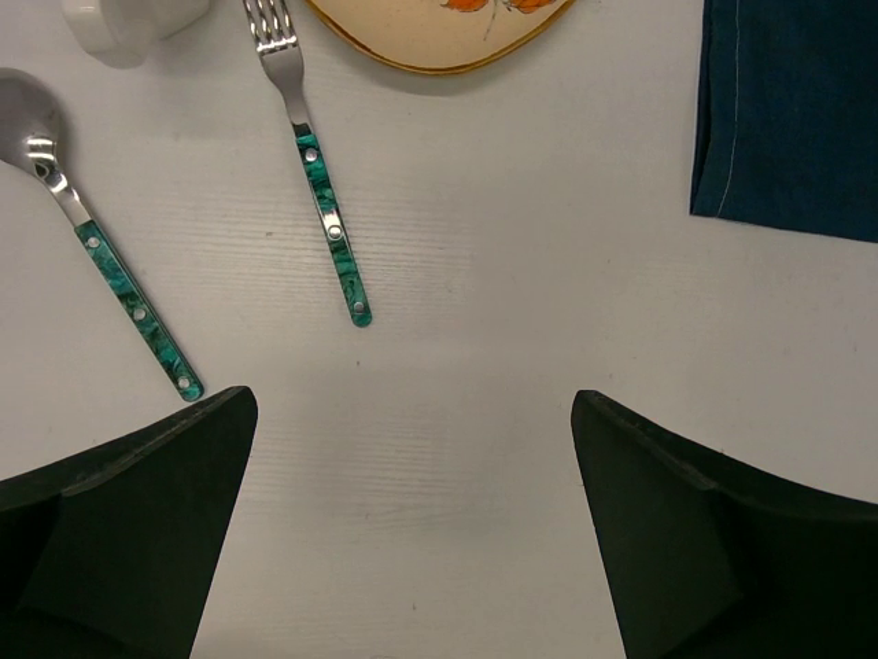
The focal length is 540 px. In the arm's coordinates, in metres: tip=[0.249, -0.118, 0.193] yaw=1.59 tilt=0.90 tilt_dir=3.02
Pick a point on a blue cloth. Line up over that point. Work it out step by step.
Blue cloth: at (788, 95)
Spot straight below the gripper: (375, 367)
Offset right in the picture ≈ 0.272 m
Offset up in the picture ≈ 0.180 m
Picture right, in the arm's axes = (cos(yaw), sin(yaw)) = (cos(1.59), sin(1.59)) = (-0.019, 1.000)
Picture up, in the arm's axes = (-sin(yaw), cos(yaw)) = (-1.000, -0.019)
Move = offset right × picture right + offset up × picture up = 0.272 × (-0.019, 1.000) + 0.180 × (-1.000, -0.019) = (-0.185, 0.269) m
New position = tip + move = (0.249, -0.118) + (-0.185, 0.269) = (0.064, 0.151) m
Distance to move = √((-0.185)² + 0.269²) = 0.326 m
Already lined up (within 0.02 m)? 0.326 ≥ 0.02, so no
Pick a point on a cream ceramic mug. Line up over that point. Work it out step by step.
Cream ceramic mug: at (117, 30)
Spot straight below the gripper: (375, 367)
Offset right in the picture ≈ -0.115 m
Offset up in the picture ≈ 0.147 m
Picture right, in the arm's axes = (cos(yaw), sin(yaw)) = (cos(1.59), sin(1.59)) = (-0.019, 1.000)
Picture up, in the arm's axes = (-sin(yaw), cos(yaw)) = (-1.000, -0.019)
Move = offset right × picture right + offset up × picture up = -0.115 × (-0.019, 1.000) + 0.147 × (-1.000, -0.019) = (-0.145, -0.118) m
New position = tip + move = (0.249, -0.118) + (-0.145, -0.118) = (0.104, -0.236) m
Distance to move = √((-0.145)² + (-0.118)²) = 0.187 m
Already lined up (within 0.02 m)? 0.187 ≥ 0.02, so no
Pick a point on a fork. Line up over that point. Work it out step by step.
Fork: at (272, 30)
Spot straight below the gripper: (375, 367)
Offset right in the picture ≈ -0.062 m
Offset up in the picture ≈ 0.198 m
Picture right, in the arm's axes = (cos(yaw), sin(yaw)) = (cos(1.59), sin(1.59)) = (-0.019, 1.000)
Picture up, in the arm's axes = (-sin(yaw), cos(yaw)) = (-1.000, -0.019)
Move = offset right × picture right + offset up × picture up = -0.062 × (-0.019, 1.000) + 0.198 × (-1.000, -0.019) = (-0.197, -0.066) m
New position = tip + move = (0.249, -0.118) + (-0.197, -0.066) = (0.052, -0.184) m
Distance to move = √((-0.197)² + (-0.066)²) = 0.208 m
Already lined up (within 0.02 m)? 0.208 ≥ 0.02, so no
